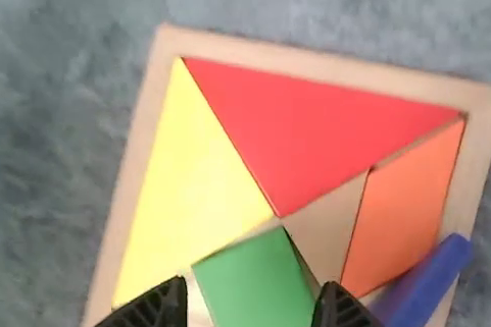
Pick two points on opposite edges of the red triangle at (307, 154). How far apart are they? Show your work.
True size ≈ 4.6 cm
Opposite edges: (297, 209), (321, 83)
Apparent size = √((321 - 297)² + (209 - 83)²) = 128 px
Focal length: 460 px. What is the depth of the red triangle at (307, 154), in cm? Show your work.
Distance from the camera = focal length × true size / apparent size = 460 × 4.6 / 128 = 16.5 cm
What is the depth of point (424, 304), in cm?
14.4
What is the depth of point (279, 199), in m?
0.17
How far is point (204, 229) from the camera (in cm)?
17.5
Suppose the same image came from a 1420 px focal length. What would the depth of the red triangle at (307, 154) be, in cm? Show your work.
Distance from the camera = focal length × true size / apparent size = 1420 × 4.6 / 128 = 51.0 cm
